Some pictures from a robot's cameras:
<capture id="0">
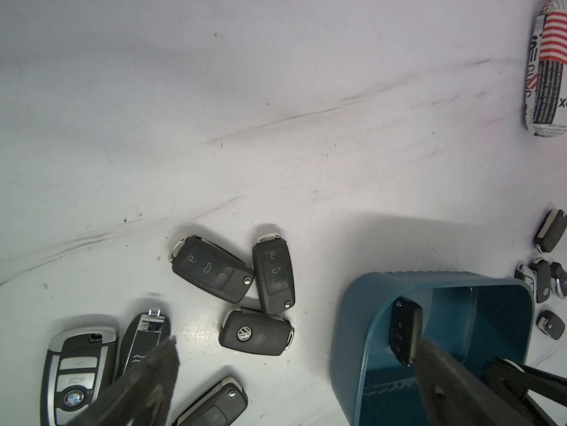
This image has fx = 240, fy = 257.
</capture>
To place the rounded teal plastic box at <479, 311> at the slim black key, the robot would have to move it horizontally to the left in the image.
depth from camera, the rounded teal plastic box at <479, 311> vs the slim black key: farther
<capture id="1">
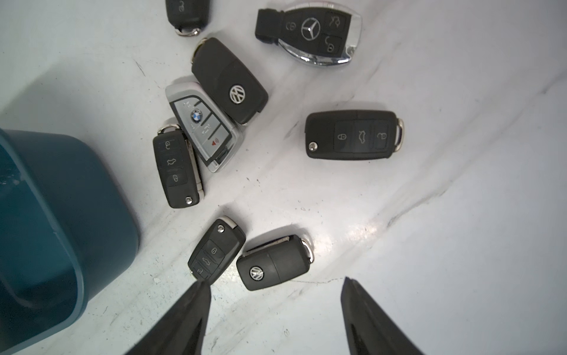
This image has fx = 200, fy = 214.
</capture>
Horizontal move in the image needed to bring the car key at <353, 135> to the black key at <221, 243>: left.
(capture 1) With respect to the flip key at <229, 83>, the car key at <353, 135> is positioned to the right in the frame.
